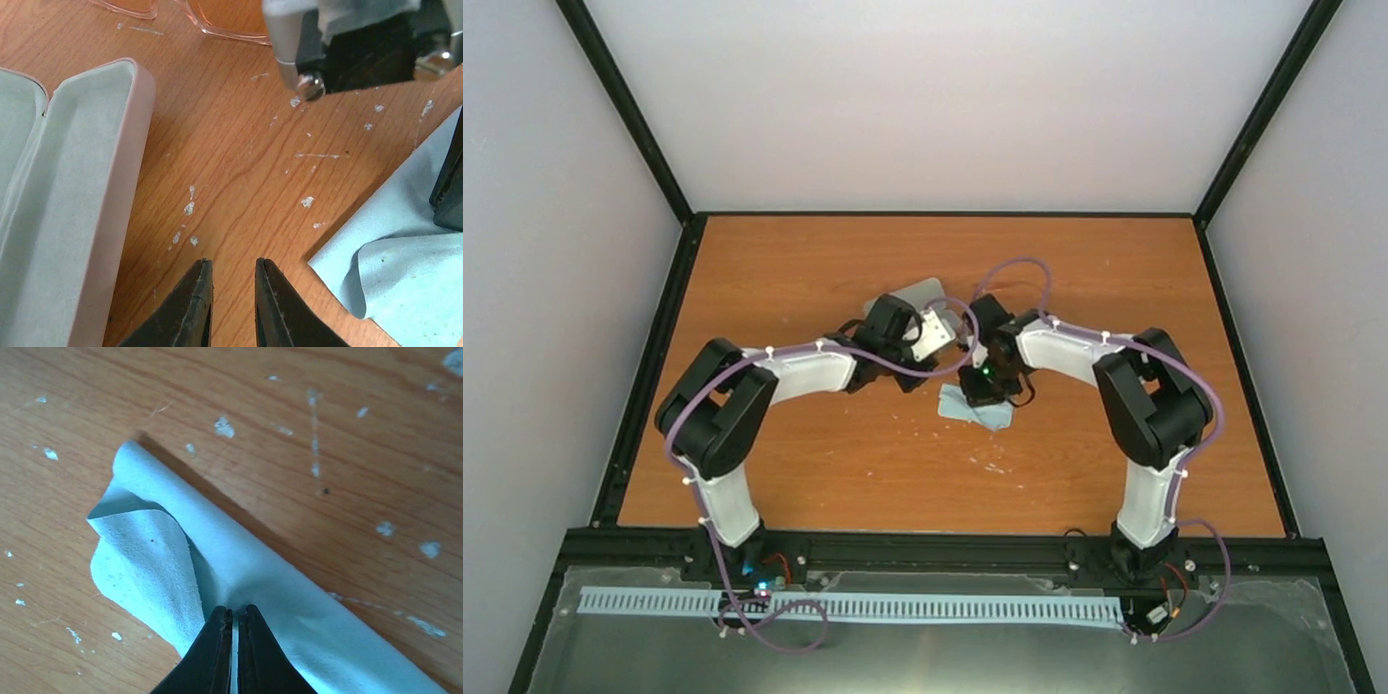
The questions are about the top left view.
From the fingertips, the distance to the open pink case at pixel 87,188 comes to 0.086 m.
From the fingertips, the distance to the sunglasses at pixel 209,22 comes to 0.153 m.
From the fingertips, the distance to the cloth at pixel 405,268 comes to 0.086 m.
